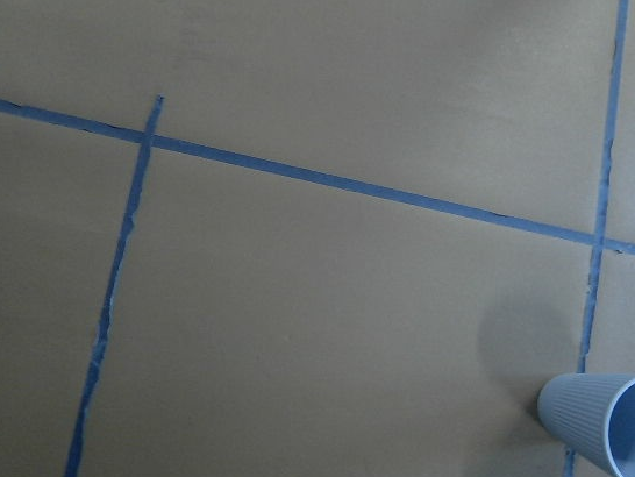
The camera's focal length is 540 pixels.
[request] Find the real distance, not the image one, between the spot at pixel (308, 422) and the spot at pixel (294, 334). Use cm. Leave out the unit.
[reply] 7.1
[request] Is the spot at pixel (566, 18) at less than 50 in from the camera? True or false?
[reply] True
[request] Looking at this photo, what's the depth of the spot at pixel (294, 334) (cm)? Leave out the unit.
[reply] 43.6
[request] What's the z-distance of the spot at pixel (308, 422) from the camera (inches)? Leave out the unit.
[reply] 16.9
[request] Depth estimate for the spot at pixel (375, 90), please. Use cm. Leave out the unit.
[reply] 47.1
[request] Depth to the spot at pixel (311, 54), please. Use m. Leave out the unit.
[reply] 0.467
